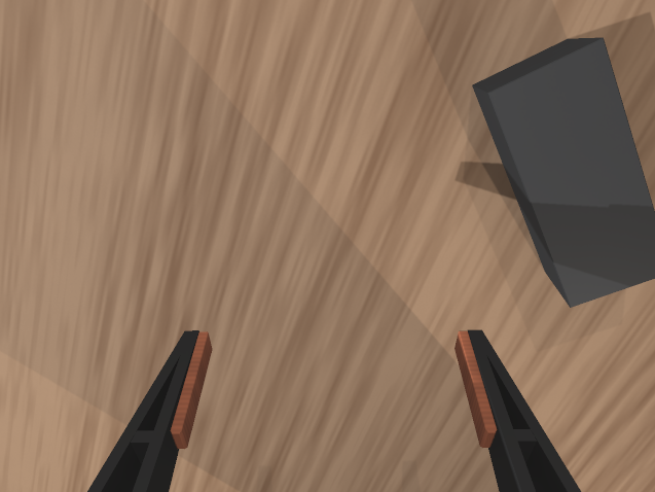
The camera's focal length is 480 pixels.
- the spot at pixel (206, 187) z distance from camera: 21 cm
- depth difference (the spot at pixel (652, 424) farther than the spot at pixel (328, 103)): 4 cm
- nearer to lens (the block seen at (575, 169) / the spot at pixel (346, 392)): The block seen at (575, 169)
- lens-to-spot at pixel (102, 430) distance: 27 cm
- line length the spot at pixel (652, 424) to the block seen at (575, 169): 15 cm
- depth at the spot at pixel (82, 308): 24 cm
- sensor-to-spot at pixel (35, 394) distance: 27 cm
